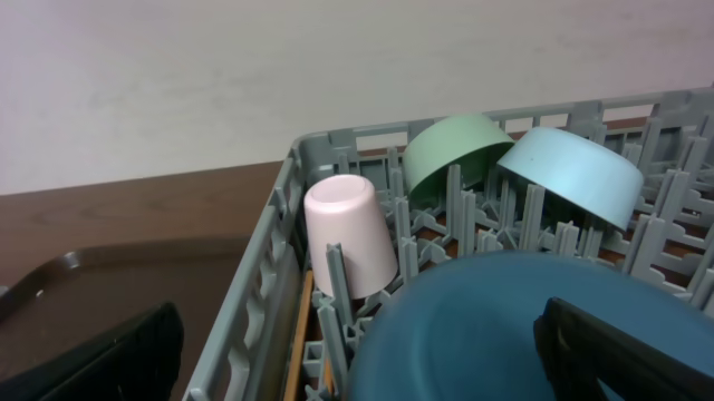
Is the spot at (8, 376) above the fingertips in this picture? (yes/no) No.
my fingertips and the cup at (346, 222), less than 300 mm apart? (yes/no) Yes.
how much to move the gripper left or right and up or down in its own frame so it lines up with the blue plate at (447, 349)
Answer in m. Go 0.040 m right and 0.052 m down.
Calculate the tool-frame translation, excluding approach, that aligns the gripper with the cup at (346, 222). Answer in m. Shift 0.006 m left and 0.056 m down.
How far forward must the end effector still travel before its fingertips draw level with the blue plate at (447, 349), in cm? That'd be 4.2 cm.
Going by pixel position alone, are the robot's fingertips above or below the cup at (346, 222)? In the frame, the robot's fingertips are below the cup at (346, 222).
